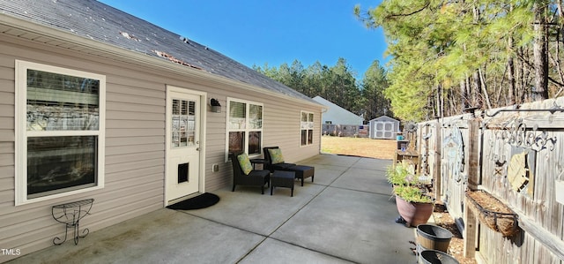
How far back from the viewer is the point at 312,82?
126 feet

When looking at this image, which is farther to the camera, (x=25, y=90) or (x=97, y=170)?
(x=97, y=170)

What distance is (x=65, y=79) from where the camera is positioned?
302 centimetres

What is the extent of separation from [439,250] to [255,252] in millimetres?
2005

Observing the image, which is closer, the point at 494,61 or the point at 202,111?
the point at 494,61

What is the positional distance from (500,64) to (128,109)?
18.5ft

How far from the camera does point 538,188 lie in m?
1.70

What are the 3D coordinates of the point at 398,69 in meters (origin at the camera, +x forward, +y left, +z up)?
(12.08, -5.77, 3.09)

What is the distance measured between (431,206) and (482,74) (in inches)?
209

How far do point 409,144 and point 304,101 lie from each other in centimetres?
716

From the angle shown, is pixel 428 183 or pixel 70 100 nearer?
pixel 70 100

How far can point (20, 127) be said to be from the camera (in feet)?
8.77

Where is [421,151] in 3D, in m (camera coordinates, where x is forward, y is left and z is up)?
(7.90, -4.51, -0.63)

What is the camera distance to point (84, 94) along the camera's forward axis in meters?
3.20

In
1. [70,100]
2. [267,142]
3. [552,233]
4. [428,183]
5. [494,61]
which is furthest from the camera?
[267,142]

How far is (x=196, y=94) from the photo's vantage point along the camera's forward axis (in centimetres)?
490

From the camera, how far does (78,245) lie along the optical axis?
9.72ft

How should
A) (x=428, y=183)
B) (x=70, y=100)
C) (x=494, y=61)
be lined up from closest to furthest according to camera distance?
(x=70, y=100) < (x=494, y=61) < (x=428, y=183)

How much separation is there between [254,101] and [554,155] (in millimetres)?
5872

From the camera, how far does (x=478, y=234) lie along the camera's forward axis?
282 cm

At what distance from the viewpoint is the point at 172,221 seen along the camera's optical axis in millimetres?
3744

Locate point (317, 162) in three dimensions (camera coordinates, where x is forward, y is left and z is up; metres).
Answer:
(9.78, -1.43, -1.23)

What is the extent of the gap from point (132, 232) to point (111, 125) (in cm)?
151
